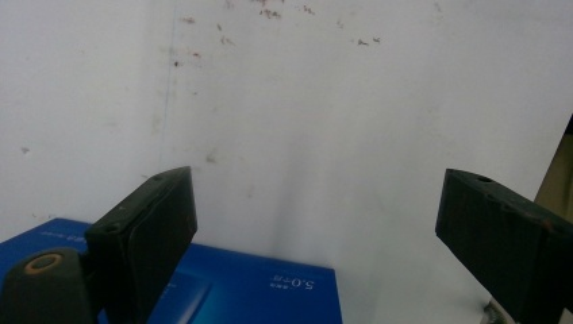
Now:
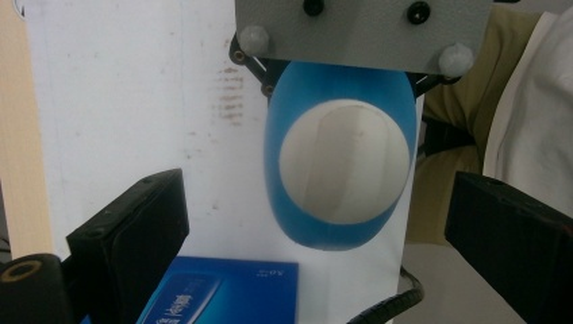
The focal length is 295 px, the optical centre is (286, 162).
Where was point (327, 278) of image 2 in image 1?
[373, 298]
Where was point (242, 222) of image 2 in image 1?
[253, 191]
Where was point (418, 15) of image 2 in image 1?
moved
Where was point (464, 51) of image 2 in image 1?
moved
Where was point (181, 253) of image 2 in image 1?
hidden
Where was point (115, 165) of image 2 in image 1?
[42, 61]
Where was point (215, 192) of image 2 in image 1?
[214, 134]
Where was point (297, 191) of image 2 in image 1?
moved
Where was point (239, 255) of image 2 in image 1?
[239, 245]
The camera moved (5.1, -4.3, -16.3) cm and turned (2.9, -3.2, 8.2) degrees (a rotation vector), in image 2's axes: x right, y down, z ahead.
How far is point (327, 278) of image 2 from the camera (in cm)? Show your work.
Same point in image 1: (373, 298)
Lens distortion: small
Corrected for the turn = (373, 298) rotated by (-2.9, 3.2, -8.2) degrees = (414, 304)
Parallax in x = 414 - 327 = 87 px
Pixels from centre = 414 - 286 = 128 px
Depth = (focal length × move right - pixels from centre × move ahead) / parallax = (295 × 5.1 - 128 × (-16.3)) / 87 = (1504.5 - (-2086.4)) / 87 = 3590.9 / 87 = 41.3 cm
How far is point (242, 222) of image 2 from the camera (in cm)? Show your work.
Same point in image 1: (253, 191)
Lens distortion: small
Corrected for the turn = (253, 191) rotated by (-2.9, 3.2, -8.2) degrees = (275, 209)
Parallax in x = 275 - 242 = 33 px
Pixels from centre = 275 - 286 = -11 px
Depth = (focal length × move right - pixels from centre × move ahead) / parallax = (295 × 5.1 - (-11) × (-16.3)) / 33 = (1504.5 - 179.3) / 33 = 1325.2 / 33 = 40.2 cm
